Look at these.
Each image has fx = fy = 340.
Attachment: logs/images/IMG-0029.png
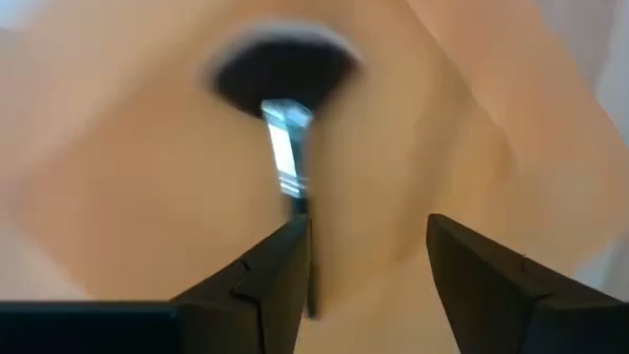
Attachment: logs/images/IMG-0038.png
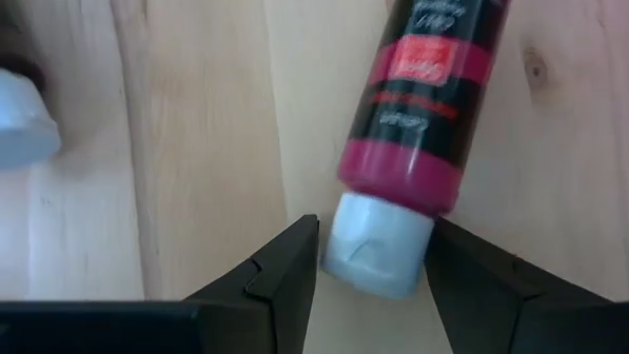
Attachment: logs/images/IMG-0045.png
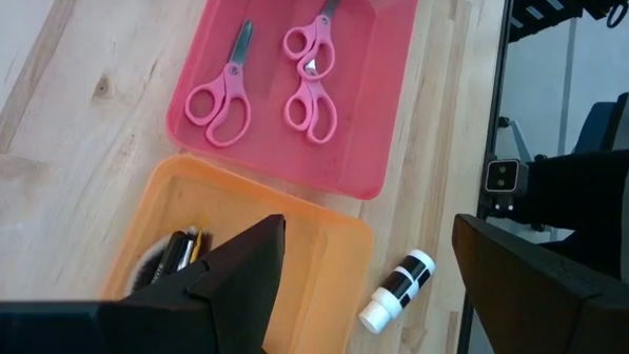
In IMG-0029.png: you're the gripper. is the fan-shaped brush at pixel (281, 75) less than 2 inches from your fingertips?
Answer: no
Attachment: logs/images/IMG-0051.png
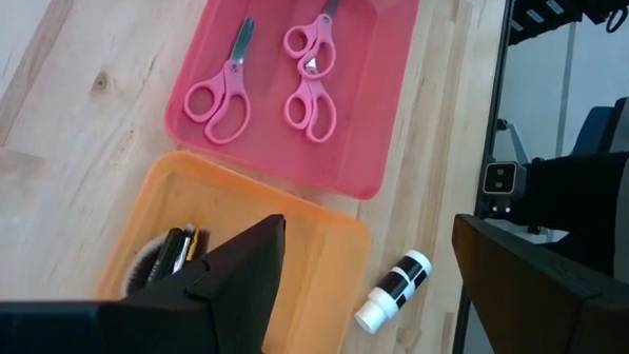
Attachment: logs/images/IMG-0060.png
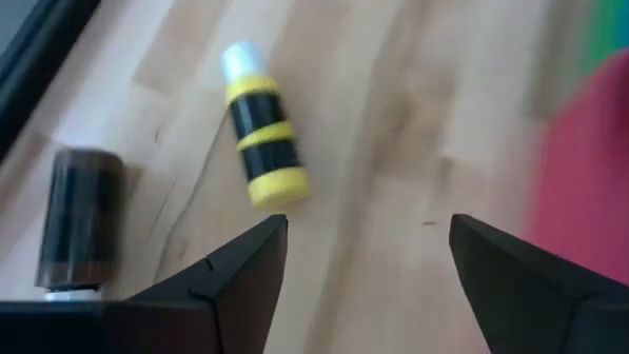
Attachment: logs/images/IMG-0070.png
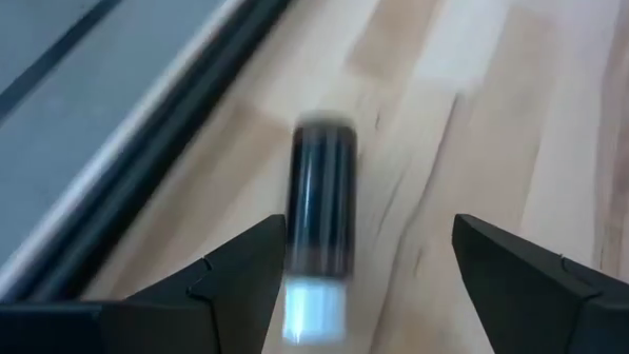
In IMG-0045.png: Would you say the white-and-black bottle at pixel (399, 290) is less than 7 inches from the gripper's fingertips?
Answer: no
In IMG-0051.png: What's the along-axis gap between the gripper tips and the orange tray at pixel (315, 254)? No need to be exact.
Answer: 8 inches
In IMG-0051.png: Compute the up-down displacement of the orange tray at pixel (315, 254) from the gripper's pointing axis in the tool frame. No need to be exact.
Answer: down: 6 inches
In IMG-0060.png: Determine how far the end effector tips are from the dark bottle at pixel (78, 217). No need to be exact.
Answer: 7 inches
